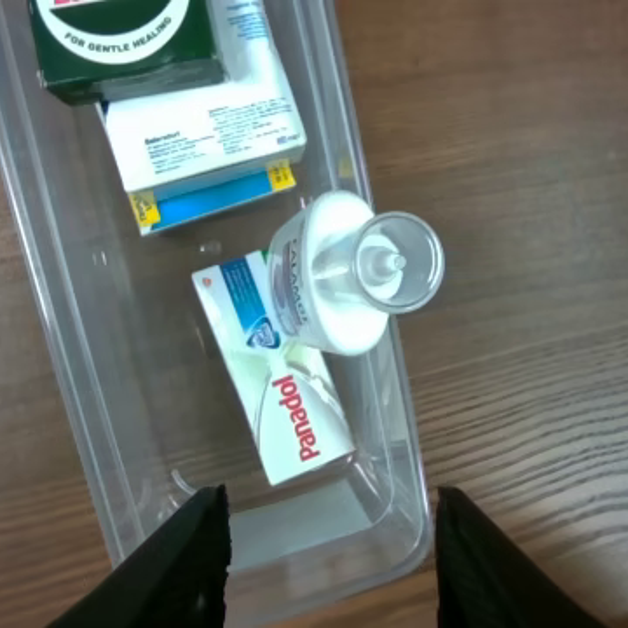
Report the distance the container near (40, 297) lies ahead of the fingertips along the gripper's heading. 11.7 centimetres
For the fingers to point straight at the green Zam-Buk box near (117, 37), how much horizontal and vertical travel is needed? left: 7.9 centimetres and up: 7.3 centimetres
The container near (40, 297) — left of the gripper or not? yes
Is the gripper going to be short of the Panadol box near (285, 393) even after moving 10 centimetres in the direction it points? yes
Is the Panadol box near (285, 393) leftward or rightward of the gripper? left
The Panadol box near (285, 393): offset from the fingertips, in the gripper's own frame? left: 2.7 centimetres, down: 9.5 centimetres and forward: 17.7 centimetres
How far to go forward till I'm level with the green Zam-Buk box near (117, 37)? 15.8 centimetres
